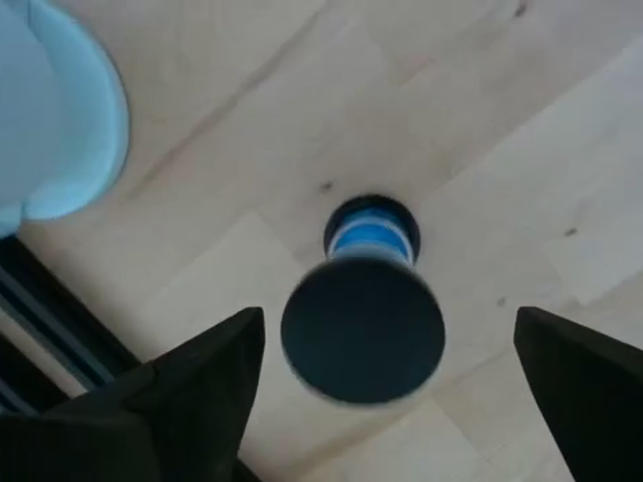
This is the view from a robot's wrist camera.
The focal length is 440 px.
Measured in 3D, the distance from the spot at 184,380 to the small hourglass at 365,328 is 5.7 centimetres.
The range from the camera to the small hourglass at 365,328 is 11.5 centimetres.
Weighing the spot at 152,138 against the spot at 615,358 for camera distance, the nearer is the spot at 615,358.
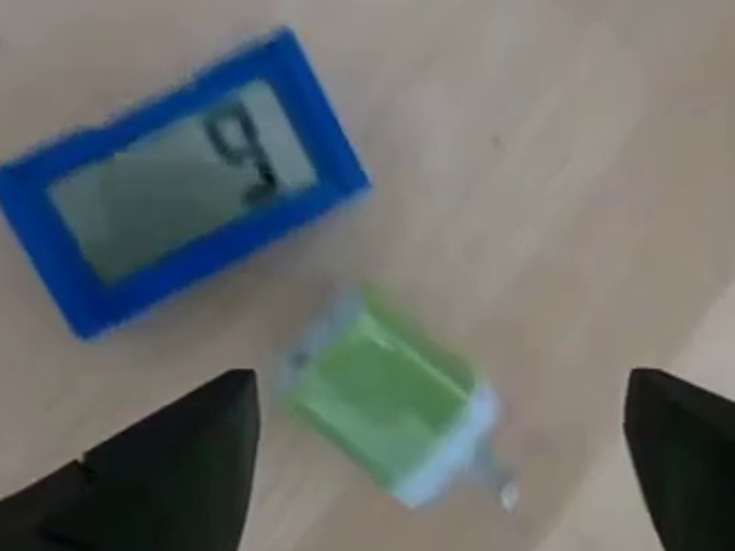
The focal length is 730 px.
Measured in 3D, the distance from the spot at 423,340 to the grey display at 180,185 is 5.5 centimetres.
The range from the camera to the grey display at 180,185 is 14.0 centimetres.
Weighing the spot at 351,176 against the spot at 670,340 for camera distance, the nearer is the spot at 351,176.
